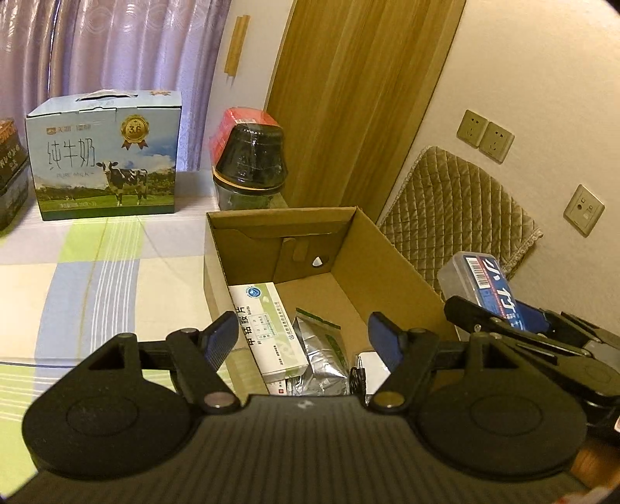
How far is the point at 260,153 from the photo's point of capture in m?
0.428

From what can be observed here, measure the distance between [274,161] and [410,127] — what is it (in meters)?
0.547

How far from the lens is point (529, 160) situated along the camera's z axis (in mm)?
515

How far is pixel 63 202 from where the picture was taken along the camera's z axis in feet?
1.184

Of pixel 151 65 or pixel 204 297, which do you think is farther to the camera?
pixel 151 65

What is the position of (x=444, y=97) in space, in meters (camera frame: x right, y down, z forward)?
(0.410, -0.441, 0.702)

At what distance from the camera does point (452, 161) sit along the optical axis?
67.2 centimetres

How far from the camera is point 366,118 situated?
27.94 inches

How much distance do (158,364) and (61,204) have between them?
1.542 ft

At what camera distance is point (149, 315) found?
319 millimetres

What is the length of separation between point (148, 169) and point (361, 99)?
1.751 ft

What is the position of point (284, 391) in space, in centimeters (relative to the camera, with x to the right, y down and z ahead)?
(-2.1, 14.9, 27.3)

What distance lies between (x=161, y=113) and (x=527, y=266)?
813mm

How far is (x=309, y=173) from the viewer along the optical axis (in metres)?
0.755

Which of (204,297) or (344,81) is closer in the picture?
(204,297)

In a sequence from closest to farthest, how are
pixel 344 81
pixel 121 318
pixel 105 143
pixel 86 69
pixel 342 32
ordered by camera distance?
pixel 121 318 → pixel 105 143 → pixel 342 32 → pixel 344 81 → pixel 86 69

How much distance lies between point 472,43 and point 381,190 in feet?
1.893

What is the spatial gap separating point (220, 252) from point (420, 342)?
28.6cm

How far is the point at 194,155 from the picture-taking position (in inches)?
52.10

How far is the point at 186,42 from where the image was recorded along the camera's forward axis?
944 millimetres

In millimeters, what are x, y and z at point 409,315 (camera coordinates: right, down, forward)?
(126, 82, 327)

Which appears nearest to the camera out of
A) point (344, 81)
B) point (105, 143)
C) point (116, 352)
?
point (116, 352)

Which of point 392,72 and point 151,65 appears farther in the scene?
point 151,65
